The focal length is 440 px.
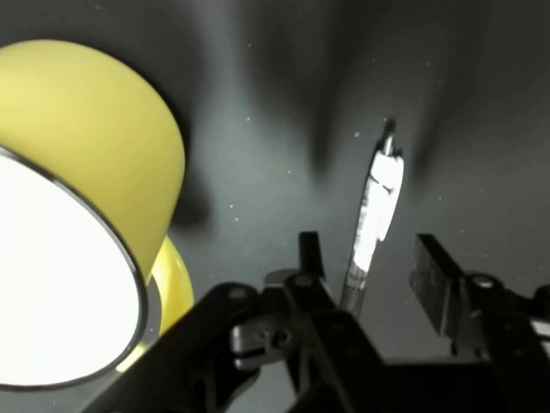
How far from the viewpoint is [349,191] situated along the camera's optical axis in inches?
8.02

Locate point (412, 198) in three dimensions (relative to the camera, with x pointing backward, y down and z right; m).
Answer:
(-0.205, -0.004, 0.064)

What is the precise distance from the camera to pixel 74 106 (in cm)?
12.8

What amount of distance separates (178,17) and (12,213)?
9.3 cm

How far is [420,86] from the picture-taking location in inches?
6.84

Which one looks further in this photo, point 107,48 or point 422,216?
point 422,216

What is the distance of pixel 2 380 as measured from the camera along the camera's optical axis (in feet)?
0.470

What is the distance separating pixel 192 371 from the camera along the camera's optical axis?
9.2 cm

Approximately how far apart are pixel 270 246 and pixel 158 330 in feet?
0.307

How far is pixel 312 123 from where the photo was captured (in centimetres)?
18.4

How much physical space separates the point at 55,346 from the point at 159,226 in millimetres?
47

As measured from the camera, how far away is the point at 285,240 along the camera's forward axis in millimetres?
221

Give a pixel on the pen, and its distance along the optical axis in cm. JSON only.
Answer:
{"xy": [374, 214], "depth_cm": 20.5}

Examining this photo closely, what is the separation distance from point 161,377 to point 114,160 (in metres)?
0.065

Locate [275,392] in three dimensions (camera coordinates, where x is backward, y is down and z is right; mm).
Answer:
(-299, 126, 0)

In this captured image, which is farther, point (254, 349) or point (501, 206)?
point (501, 206)

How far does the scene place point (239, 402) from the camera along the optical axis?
30.6cm

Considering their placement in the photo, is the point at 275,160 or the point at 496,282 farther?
the point at 275,160
